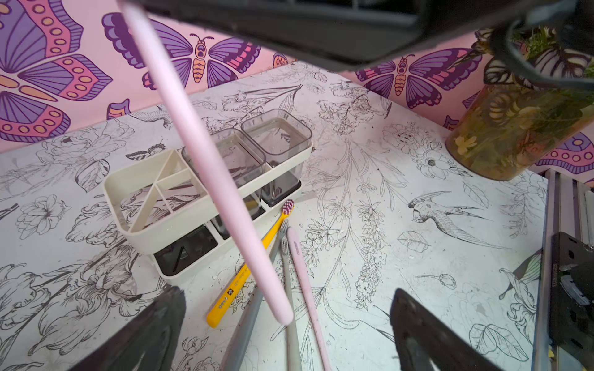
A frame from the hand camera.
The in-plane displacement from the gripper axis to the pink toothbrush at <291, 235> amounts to 0.007 meters to the right and 0.111 meters down.
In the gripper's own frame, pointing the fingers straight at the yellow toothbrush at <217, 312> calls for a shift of 0.075 meters to the left and 0.134 meters down.
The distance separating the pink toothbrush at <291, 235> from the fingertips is 0.204 meters.
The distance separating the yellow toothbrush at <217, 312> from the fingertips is 0.173 meters.
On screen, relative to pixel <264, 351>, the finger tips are higher.
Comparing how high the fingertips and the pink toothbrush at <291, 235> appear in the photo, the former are lower.
